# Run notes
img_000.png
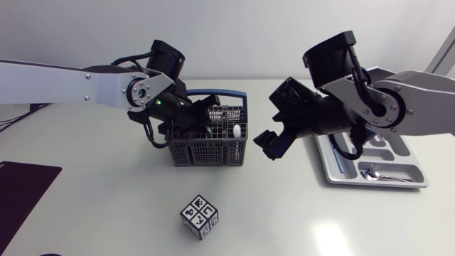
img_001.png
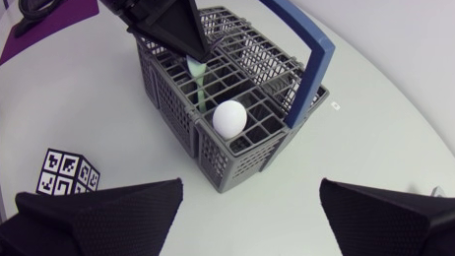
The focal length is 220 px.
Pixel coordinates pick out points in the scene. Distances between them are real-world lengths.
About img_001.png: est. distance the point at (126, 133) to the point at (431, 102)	71.4 centimeters.
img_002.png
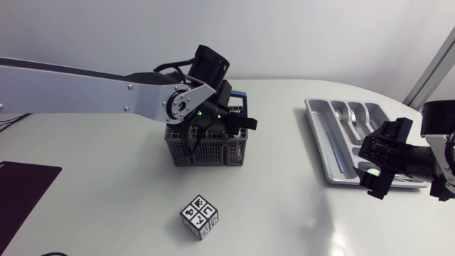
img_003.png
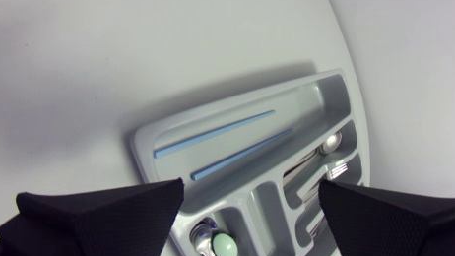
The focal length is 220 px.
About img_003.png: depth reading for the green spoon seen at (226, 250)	21.5 centimeters.
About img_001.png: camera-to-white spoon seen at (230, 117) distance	17.4 centimeters.
